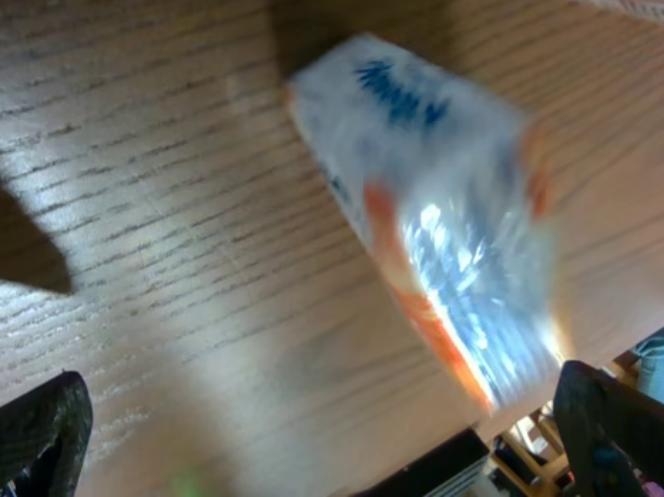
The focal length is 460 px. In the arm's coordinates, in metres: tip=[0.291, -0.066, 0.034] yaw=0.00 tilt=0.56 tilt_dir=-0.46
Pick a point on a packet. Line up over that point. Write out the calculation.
Packet: pixel (389, 114)
Where the gripper would land: (229, 271)
Gap right in the picture ~ 0.025 m
Gap up in the picture ~ 0.051 m
Picture right, in the arm's axes = (cos(yaw), sin(yaw)) = (cos(0.00), sin(0.00)) = (1.000, 0.000)
Picture up, in the arm's axes = (-sin(yaw), cos(yaw)) = (0.000, 1.000)
Move = gap right * picture right + gap up * picture up = 0.025 * (1.000, 0.000) + 0.051 * (0.000, 1.000) = (0.025, 0.051) m
Target = tip + move = (0.291, -0.066) + (0.025, 0.051) = (0.316, -0.015) m
Distance to move = sqrt(0.025**2 + 0.051**2) = 0.057 m
Already lined up (within 0.02 m)? 0.057 >= 0.02, so no
